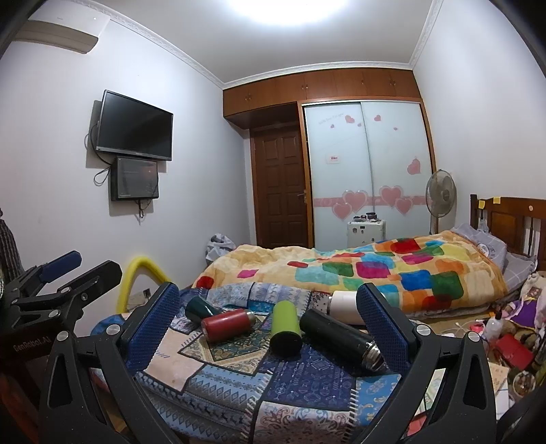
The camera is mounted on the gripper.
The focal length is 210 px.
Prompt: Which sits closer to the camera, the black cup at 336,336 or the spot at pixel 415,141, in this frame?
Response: the black cup at 336,336

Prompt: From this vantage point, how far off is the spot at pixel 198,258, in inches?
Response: 80.0 inches

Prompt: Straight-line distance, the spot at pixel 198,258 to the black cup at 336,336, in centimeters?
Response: 187.8 centimeters

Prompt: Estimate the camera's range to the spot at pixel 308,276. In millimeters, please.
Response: 828 millimeters

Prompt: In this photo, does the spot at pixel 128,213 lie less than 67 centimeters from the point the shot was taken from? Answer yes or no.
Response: no

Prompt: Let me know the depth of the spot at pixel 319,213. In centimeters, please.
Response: 234.9 centimeters

